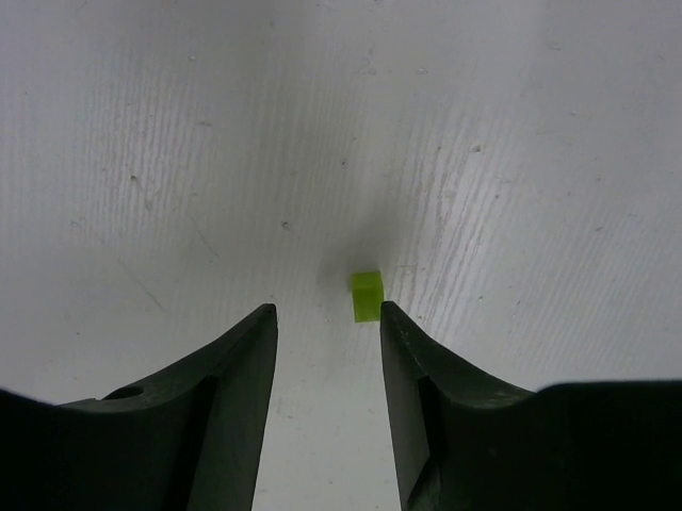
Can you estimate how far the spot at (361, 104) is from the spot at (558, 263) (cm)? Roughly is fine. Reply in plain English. About 11 cm, straight-line.
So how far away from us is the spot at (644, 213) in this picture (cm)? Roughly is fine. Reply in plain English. Estimated at 17 cm.
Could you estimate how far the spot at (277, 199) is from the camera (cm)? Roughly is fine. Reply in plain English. Around 17 cm.
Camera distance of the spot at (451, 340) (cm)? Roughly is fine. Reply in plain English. 19 cm, roughly.
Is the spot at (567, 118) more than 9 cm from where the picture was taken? yes
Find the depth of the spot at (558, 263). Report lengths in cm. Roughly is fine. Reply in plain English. It's roughly 18 cm from the lens.
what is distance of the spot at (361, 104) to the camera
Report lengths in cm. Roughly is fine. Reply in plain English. Depth: 16 cm.
